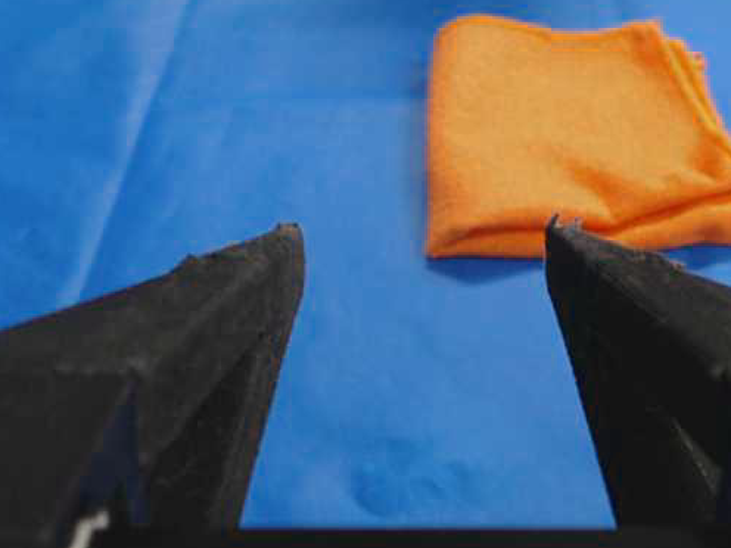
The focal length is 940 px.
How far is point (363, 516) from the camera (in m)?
0.35
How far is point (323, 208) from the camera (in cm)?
46.1
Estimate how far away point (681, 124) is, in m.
0.46
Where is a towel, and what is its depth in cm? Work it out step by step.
Pixel: (579, 137)
Opposite edges: (428, 137), (730, 137)
Span in the image = 730 - 428 = 302 px
Real span: about 14.2 cm
Depth = focal length * real span / span in the image = 940 * 14.2 / 302 = 44.2 cm
